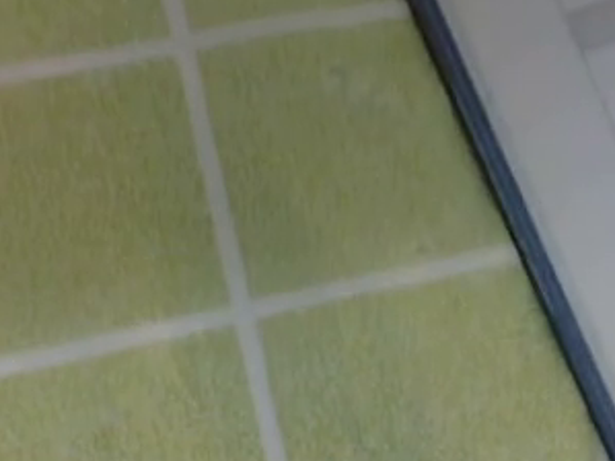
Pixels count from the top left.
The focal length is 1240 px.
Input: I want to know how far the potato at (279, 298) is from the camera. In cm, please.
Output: Not in frame
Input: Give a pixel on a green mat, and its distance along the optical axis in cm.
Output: (44, 250), 17.8 centimeters
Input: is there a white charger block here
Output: No
